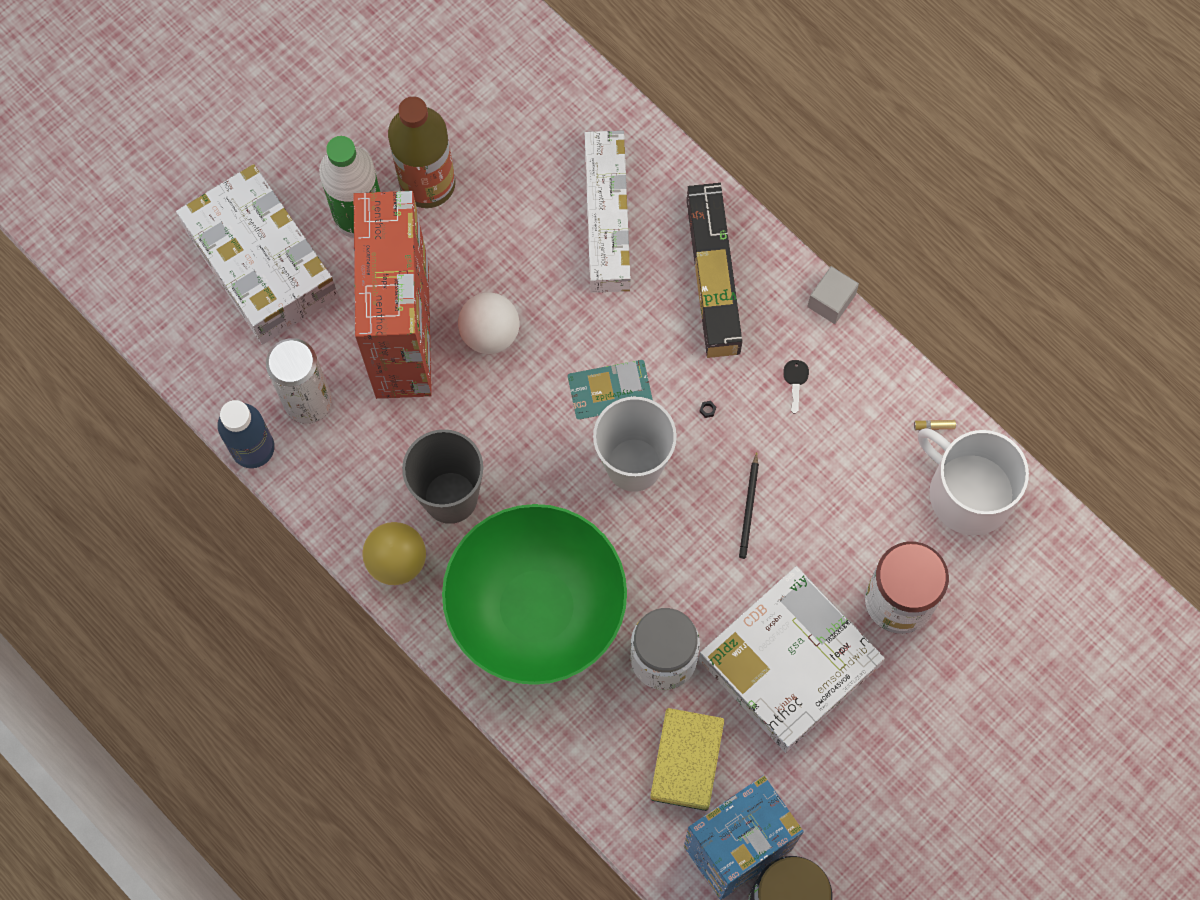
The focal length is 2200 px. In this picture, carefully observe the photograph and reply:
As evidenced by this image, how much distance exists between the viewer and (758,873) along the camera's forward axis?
223.4 centimetres

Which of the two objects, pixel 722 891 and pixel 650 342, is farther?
pixel 650 342

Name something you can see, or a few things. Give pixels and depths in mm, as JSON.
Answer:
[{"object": "cup", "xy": [634, 442], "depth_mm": 2376}, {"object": "key", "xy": [795, 379], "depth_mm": 2396}]

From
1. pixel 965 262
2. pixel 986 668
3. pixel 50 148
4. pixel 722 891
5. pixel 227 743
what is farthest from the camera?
pixel 965 262

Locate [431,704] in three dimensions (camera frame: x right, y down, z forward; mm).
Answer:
(-235, 356, 3069)

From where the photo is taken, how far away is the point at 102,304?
7.978 feet

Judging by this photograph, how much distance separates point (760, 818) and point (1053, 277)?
1397 millimetres

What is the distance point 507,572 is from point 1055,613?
1.908 ft

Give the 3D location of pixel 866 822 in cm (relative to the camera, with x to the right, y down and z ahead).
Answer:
(27.4, 38.3, 225.9)

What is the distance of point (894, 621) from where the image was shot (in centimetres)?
226.7

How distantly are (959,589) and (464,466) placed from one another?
1.777ft

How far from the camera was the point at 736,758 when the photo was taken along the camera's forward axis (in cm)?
228.0

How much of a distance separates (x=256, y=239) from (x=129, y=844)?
657 millimetres

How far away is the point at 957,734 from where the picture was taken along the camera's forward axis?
7.497ft

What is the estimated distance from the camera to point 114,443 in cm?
318.4

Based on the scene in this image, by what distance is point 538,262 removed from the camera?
2442 millimetres

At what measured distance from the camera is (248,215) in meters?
2.39

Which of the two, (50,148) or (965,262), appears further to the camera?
(965,262)
